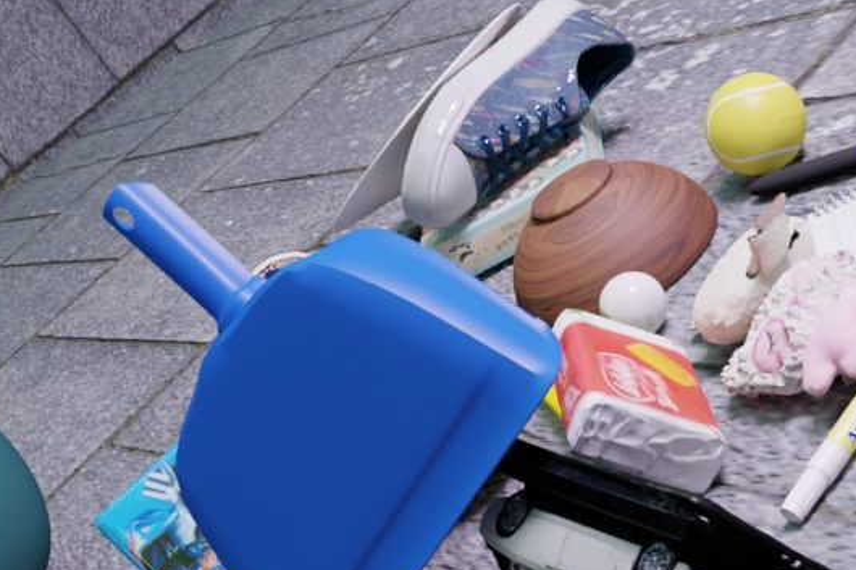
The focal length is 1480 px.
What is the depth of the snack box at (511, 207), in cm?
115.5
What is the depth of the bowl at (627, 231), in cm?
96.5
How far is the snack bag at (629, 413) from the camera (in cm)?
75.6
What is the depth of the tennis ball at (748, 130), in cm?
95.1
